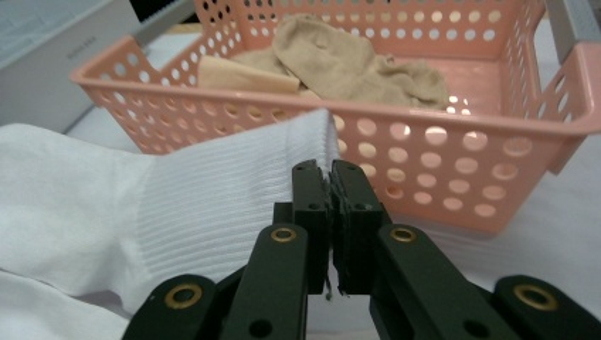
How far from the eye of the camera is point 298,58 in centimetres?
29.2

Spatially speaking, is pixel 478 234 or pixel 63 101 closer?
pixel 478 234

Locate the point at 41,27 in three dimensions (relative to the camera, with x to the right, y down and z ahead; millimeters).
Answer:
(-333, -184, 396)

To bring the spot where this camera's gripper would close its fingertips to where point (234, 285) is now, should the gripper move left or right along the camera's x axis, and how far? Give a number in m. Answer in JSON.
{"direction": "left", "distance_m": 0.023}

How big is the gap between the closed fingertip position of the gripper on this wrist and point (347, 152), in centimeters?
5.3

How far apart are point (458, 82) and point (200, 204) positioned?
236 mm

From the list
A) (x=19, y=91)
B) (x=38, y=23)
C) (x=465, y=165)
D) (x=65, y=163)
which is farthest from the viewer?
(x=38, y=23)

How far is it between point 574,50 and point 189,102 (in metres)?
0.193

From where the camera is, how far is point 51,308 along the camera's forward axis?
6.45 inches

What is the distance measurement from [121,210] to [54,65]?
22.6cm

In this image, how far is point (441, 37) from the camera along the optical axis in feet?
0.927

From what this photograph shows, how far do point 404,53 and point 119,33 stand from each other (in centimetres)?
33.1

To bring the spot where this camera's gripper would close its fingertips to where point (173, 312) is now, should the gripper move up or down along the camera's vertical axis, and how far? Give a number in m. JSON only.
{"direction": "down", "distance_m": 0.018}

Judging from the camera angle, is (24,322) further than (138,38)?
No

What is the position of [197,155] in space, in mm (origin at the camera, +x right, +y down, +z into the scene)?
(-55, -8, 167)

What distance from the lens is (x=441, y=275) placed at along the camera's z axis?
0.189ft

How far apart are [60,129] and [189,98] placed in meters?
0.225

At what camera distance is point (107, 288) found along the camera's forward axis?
0.166 m

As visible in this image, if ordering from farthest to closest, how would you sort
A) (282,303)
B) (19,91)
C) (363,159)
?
(19,91) > (363,159) > (282,303)

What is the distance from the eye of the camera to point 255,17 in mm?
343

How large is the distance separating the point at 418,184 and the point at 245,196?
8.8 cm

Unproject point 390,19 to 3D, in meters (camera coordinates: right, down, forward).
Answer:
(0.086, -0.142, 0.289)

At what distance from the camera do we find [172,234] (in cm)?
14.2

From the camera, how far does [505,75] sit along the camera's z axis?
243 mm

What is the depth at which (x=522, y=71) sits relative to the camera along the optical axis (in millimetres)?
202

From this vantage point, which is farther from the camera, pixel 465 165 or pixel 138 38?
pixel 138 38

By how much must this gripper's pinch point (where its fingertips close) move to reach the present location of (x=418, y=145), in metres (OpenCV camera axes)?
(0.045, -0.018, 0.026)
